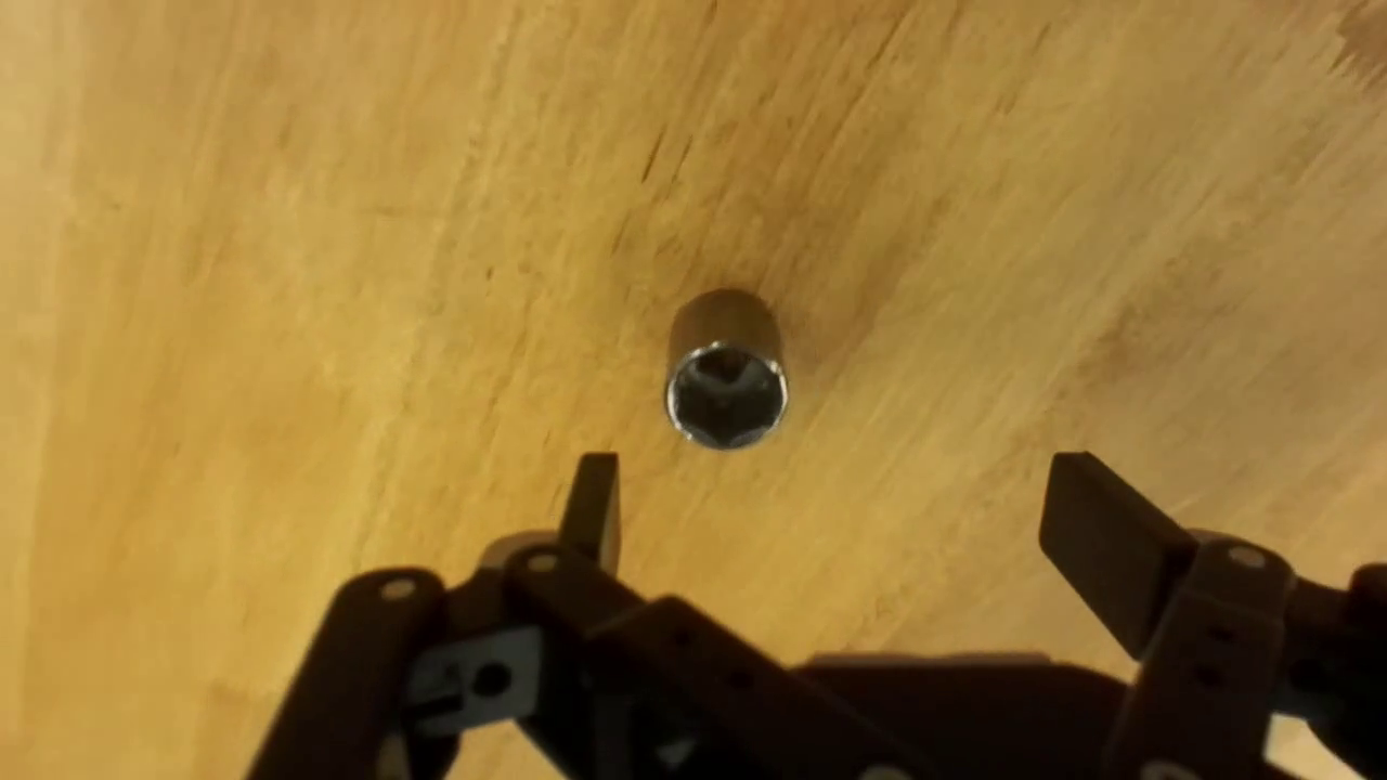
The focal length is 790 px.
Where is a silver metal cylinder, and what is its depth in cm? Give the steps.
Pixel: (724, 380)
Edges: (727, 289), (727, 449)
Size in the image = 449 - 289 = 160 px
Physical size ~ 3.9 cm
Distance from the camera = focal length * physical size / size in the image = 790 * 3.9 / 160 = 19.3 cm
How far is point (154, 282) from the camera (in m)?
0.195
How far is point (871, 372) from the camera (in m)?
0.206
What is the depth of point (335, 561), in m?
0.238
